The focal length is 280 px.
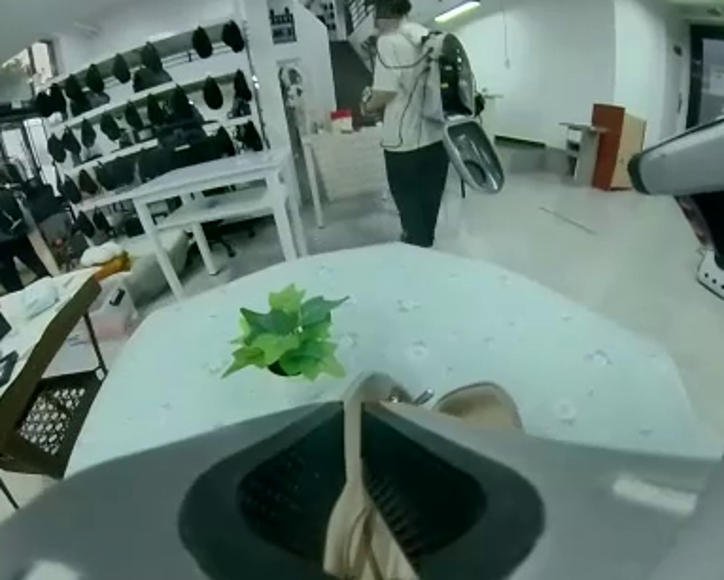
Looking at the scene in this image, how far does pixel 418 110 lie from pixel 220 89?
5.246ft

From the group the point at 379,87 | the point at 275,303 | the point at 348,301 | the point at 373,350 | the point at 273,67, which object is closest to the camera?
the point at 275,303

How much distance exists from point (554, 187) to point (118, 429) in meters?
3.725

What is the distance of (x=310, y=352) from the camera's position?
0.209m

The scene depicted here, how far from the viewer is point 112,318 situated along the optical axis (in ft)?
4.068

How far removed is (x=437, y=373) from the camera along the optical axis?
0.900ft

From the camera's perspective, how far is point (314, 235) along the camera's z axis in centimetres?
225.4

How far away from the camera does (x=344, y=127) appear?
7.149 feet

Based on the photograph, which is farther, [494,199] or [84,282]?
[494,199]

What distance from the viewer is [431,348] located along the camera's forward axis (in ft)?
0.985

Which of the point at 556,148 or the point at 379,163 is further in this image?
the point at 556,148

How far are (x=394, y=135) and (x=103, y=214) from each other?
258.6 cm

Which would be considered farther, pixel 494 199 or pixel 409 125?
pixel 494 199

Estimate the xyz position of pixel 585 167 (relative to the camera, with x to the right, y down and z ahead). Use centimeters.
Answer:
(255.3, -132.7, 261.1)

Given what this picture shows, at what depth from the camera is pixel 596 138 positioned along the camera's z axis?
238.3cm

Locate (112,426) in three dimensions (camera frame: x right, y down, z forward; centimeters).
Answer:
(-25.7, 15.0, 22.6)

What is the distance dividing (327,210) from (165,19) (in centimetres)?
589.4

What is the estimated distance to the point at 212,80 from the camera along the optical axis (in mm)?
1668

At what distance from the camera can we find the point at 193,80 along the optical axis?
1.641 m

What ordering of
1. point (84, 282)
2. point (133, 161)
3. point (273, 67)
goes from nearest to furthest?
1. point (84, 282)
2. point (133, 161)
3. point (273, 67)

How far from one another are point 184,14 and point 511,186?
264.40 inches

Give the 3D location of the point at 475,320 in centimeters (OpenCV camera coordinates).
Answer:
(13.4, 3.7, 32.9)

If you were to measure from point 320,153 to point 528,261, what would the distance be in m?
1.685
